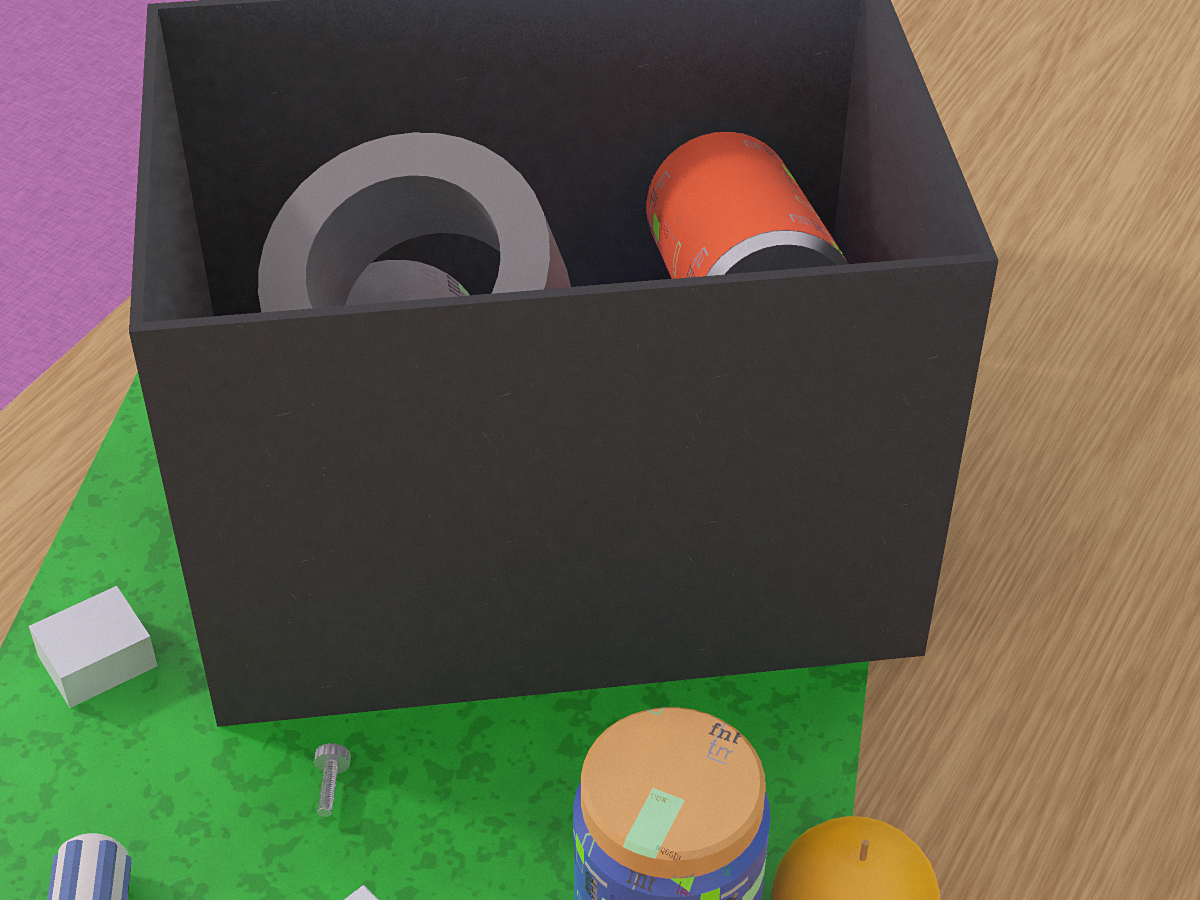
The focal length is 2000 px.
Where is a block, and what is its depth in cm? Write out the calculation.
Position in the image: (93, 646)
Edge pixels: (46, 668), (141, 623)
Size in pixels = sqrt((141 - 46)^2 + (668 - 623)^2) = 105 px
Actual size: about 4.2 cm
Depth = focal length * actual size / size in pixels = 2000 * 4.2 / 105 = 80.0 cm
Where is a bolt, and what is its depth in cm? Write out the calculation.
Position in the image: (330, 767)
Edge pixels: (321, 815), (335, 743)
Size in pixels = sqrt((335 - 321)^2 + (815 - 743)^2) = 73 px
Actual size: about 3.0 cm
Depth = focal length * actual size / size in pixels = 2000 * 3.0 / 73 = 82.2 cm
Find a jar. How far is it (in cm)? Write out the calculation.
Position in the image: (671, 811)
Edge pixels: (574, 803), (768, 803)
Size in pixels = 768 - 574 = 194 px
Actual size: about 6.7 cm
Depth = focal length * actual size / size in pixels = 2000 * 6.7 / 194 = 69.1 cm
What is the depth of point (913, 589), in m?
0.82
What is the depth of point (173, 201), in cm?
80.1
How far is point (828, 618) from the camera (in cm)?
82.8
